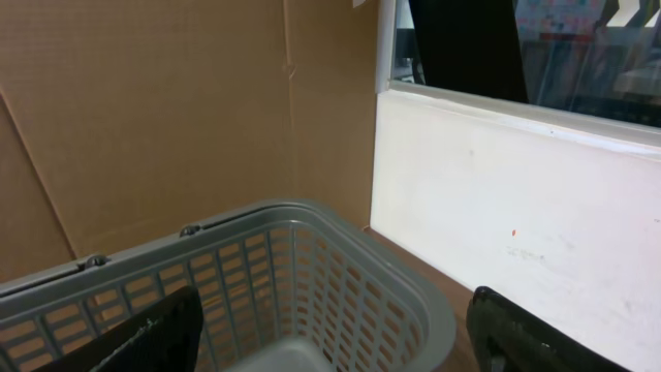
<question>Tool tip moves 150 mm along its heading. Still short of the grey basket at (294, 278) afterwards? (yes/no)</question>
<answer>Yes.</answer>
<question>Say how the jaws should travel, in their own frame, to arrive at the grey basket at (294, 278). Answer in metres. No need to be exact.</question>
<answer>Left by 0.06 m / down by 0.27 m / forward by 0.31 m.</answer>
